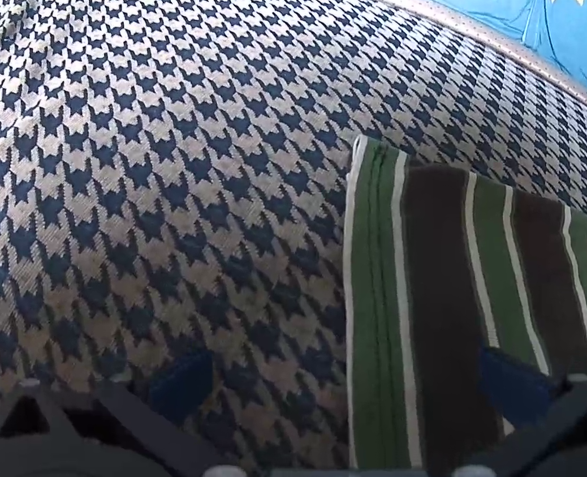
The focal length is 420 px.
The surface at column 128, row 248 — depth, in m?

0.183 meters.

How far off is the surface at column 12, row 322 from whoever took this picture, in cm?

That's 15.1 centimeters.

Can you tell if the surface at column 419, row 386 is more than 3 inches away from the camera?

Yes

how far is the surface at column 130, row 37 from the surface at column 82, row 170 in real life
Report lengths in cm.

Around 14.3 centimeters, point to point.

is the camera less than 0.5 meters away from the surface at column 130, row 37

Yes

